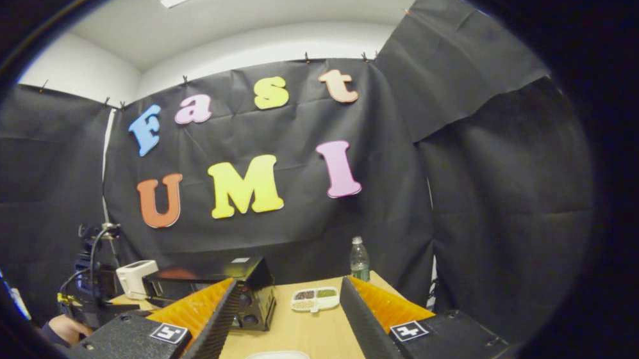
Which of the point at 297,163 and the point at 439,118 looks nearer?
the point at 439,118

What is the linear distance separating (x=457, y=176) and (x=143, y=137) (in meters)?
1.69

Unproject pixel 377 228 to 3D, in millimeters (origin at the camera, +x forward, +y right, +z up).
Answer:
(929, 284, -257)

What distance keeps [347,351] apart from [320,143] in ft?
3.11

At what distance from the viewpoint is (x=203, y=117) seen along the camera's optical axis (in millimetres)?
983

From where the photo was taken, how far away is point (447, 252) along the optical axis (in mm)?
777

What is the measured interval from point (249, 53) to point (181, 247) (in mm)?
1576

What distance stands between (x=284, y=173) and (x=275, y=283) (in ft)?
1.94

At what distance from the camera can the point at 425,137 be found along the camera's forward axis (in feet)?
2.95

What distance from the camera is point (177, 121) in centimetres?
95.7

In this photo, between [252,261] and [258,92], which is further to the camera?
[258,92]

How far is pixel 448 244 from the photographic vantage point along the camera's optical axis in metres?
0.77

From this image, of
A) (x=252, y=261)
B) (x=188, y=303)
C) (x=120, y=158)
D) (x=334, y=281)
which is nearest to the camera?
(x=188, y=303)

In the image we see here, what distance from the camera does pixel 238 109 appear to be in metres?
1.03

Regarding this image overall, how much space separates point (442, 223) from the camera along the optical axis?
2.718 ft

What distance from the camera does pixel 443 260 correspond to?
0.79 meters

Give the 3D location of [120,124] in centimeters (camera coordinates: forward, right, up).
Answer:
(87.6, -134.5, 51.5)

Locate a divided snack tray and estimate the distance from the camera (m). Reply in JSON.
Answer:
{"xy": [315, 298], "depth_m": 0.551}
